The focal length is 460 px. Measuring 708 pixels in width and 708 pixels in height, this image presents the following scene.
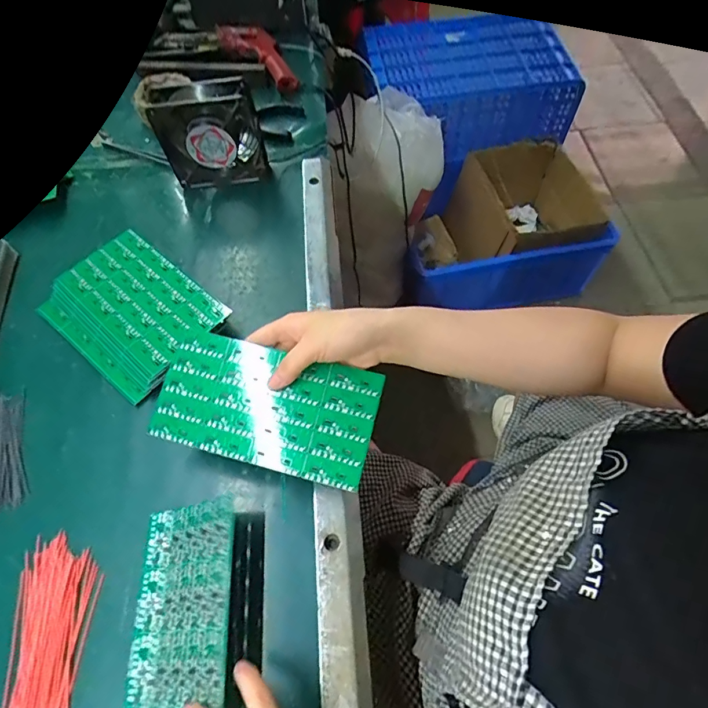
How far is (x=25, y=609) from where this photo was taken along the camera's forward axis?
37.9 cm

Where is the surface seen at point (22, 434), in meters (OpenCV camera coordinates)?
(-0.332, 0.081, 0.457)

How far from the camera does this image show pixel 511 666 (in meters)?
0.22

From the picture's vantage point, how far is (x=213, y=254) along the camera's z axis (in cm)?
55.6

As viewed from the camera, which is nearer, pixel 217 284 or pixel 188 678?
pixel 188 678

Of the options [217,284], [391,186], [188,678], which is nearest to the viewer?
[188,678]

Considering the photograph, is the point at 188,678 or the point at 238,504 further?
the point at 238,504

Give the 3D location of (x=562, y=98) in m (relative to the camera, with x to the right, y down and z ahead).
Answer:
(0.564, -0.692, 1.231)

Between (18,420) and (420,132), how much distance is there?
88.3 cm

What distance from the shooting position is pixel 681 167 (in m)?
1.85

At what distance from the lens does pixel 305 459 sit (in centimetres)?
38.4

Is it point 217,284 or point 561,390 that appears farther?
point 217,284

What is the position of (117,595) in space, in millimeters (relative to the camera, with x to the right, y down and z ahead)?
(-203, 208, 392)

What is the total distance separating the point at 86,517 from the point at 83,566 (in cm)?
4.1

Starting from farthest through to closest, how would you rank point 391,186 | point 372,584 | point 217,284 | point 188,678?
point 391,186 → point 217,284 → point 372,584 → point 188,678

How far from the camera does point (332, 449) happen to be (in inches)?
15.03

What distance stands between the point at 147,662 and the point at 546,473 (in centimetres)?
34.0

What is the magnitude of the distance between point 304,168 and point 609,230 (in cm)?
88.5

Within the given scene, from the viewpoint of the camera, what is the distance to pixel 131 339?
0.48 meters

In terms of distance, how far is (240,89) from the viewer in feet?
1.72

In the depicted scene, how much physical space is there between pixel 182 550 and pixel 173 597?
0.117 ft

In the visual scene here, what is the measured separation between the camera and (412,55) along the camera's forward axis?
1186 mm

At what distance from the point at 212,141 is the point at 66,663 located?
0.55 meters
